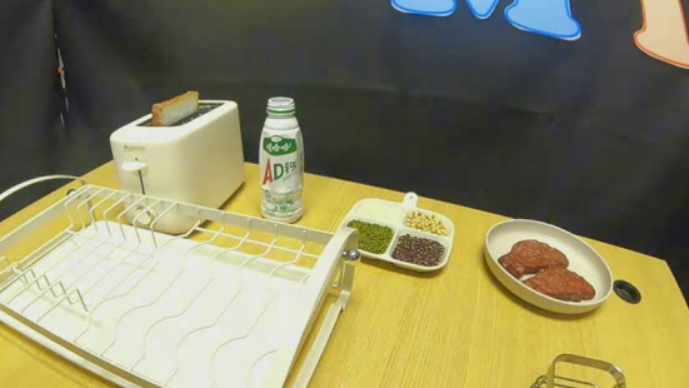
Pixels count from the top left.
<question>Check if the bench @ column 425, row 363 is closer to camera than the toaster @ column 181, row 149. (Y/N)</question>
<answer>Y</answer>
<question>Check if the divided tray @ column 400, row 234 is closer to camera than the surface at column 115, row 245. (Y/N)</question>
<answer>N</answer>
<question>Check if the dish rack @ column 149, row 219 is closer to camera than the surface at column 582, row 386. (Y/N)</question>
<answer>N</answer>
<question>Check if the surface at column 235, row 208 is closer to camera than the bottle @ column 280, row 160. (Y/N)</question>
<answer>N</answer>
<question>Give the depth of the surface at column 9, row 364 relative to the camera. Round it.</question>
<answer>around 26cm</answer>
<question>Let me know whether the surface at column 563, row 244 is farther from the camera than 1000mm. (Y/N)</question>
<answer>N</answer>
